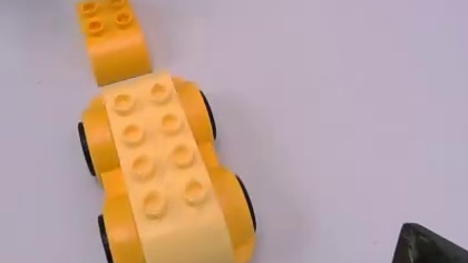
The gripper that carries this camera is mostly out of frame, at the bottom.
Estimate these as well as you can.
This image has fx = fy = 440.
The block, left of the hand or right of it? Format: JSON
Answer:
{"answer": "left"}
